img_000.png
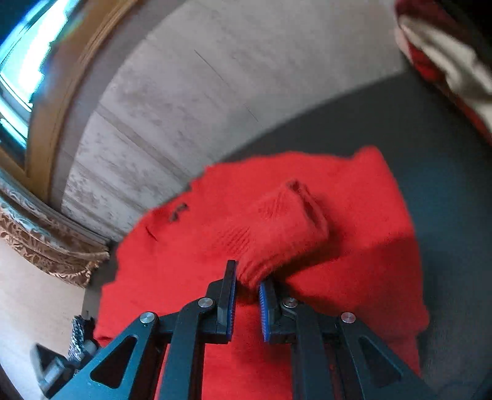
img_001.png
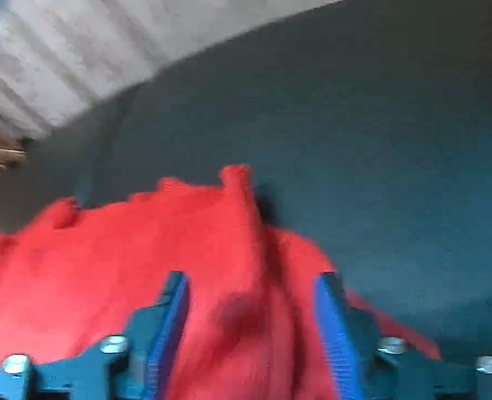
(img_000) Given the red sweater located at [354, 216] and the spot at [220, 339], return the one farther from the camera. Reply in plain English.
The red sweater located at [354, 216].
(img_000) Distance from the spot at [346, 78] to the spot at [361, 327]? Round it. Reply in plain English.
Just about 0.29 m.
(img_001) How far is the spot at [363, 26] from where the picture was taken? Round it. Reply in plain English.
I'd estimate 0.31 m.
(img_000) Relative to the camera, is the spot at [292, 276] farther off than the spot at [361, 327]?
yep
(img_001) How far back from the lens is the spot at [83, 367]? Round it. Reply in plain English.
The spot at [83, 367] sits about 0.07 m away.
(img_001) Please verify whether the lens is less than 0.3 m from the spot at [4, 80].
nope
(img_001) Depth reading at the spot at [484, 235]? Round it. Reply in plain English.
Approximately 0.16 m.
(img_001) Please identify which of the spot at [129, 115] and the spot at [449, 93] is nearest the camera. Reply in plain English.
The spot at [449, 93] is closest.
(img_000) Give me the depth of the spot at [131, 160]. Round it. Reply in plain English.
Estimated at 0.31 m.
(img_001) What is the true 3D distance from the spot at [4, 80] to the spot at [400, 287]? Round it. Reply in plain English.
approx 0.74 m
